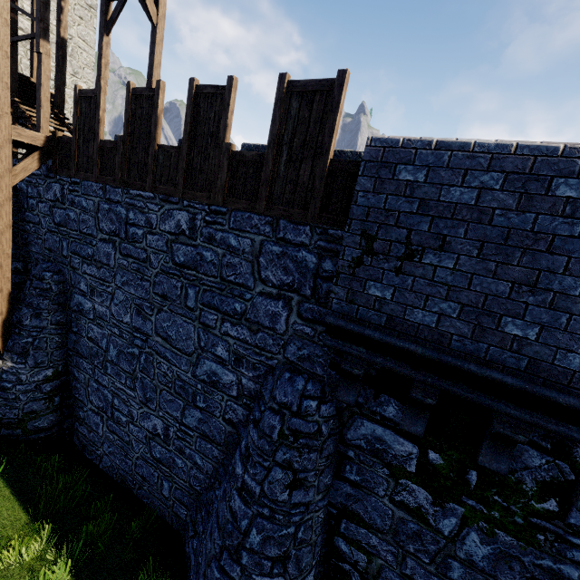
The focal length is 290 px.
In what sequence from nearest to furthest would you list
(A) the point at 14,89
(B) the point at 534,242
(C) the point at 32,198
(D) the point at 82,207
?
(B) the point at 534,242
(D) the point at 82,207
(C) the point at 32,198
(A) the point at 14,89

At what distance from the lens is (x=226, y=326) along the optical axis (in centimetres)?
582

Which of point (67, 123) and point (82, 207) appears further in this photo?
point (67, 123)

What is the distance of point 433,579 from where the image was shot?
4.40m

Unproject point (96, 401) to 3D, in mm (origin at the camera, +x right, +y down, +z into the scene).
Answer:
(-5556, 3214, 8328)

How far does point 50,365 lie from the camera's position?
27.6ft

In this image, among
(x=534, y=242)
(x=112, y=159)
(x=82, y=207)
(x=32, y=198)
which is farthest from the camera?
(x=32, y=198)

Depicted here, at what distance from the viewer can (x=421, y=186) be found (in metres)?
3.54

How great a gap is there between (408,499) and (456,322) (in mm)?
3006

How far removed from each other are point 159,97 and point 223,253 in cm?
351

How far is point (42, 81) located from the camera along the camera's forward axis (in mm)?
9562

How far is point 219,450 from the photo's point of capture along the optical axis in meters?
6.24

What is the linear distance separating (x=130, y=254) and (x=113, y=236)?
78cm

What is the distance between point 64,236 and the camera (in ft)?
27.1

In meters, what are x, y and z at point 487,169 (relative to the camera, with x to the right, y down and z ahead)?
(2.19, -1.33, 3.22)

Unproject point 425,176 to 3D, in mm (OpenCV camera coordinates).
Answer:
(1639, -1376, 3508)

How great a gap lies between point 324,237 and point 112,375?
22.8 feet

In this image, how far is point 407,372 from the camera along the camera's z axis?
12.7 ft

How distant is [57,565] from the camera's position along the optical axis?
225 inches

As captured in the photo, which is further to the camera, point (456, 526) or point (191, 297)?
point (191, 297)

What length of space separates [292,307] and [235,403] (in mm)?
2460

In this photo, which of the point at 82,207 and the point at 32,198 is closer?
the point at 82,207

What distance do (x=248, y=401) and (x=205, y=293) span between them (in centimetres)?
234
